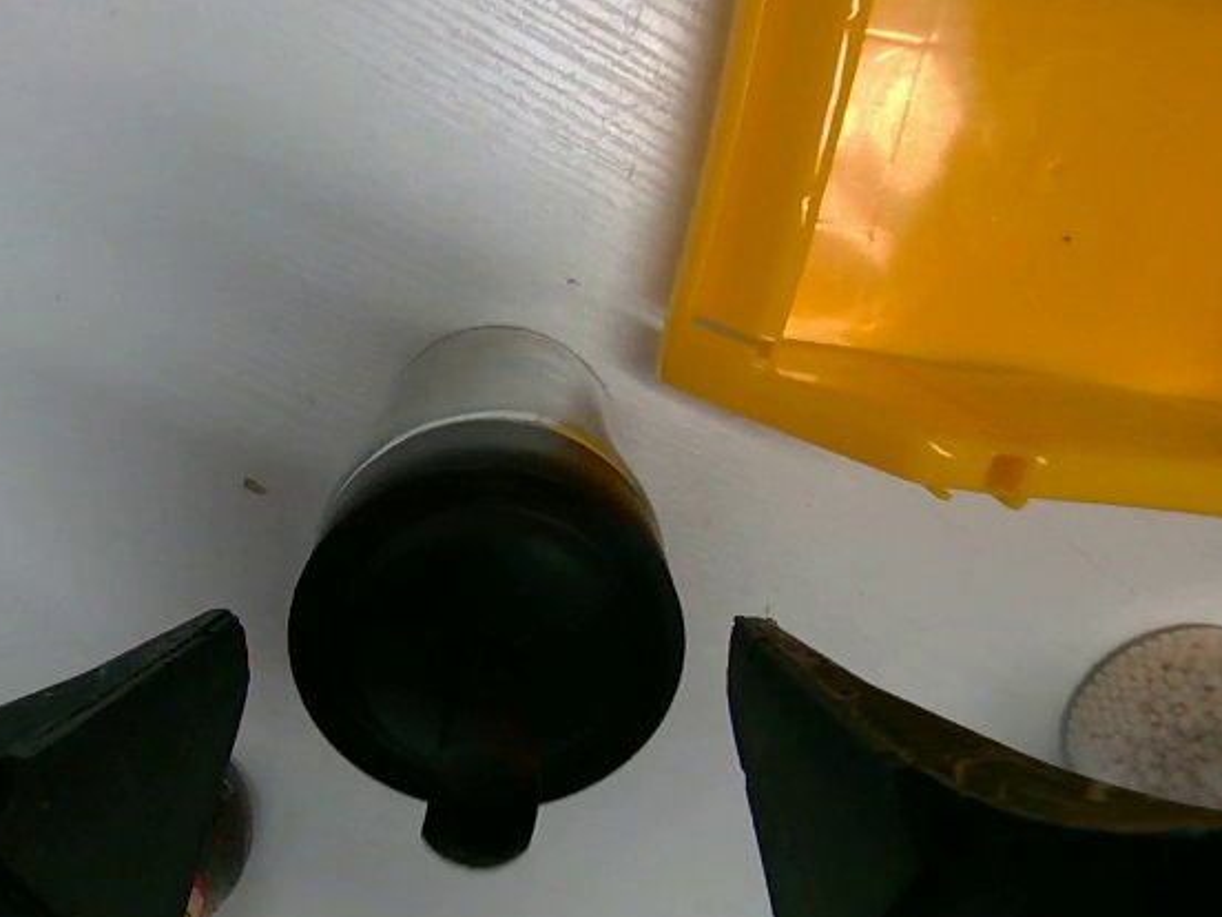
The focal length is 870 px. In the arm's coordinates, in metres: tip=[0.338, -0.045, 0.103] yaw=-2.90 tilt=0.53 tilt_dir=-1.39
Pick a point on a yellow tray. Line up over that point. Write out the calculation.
Yellow tray: pixel (961, 271)
Going straight down, the gripper lands at: (483, 631)
Error right in the picture: about 0.118 m
Error up in the picture: about 0.054 m
Picture right, in the arm's axes = (cos(yaw), sin(yaw)) = (cos(-2.90), sin(-2.90)) = (-0.971, -0.239)
Picture up, in the arm's axes = (-sin(yaw), cos(yaw)) = (0.239, -0.971)
Move = error right * picture right + error up * picture up = 0.118 * (-0.971, -0.239) + 0.054 * (0.239, -0.971) = (-0.102, -0.081) m
New position = tip + move = (0.338, -0.045) + (-0.102, -0.081) = (0.236, -0.126) m
Length of the move = sqrt((-0.102)^2 + (-0.081)^2) = 0.130 m
Lined up to begin with (within 0.02 m)? 0.130 >= 0.02, so no
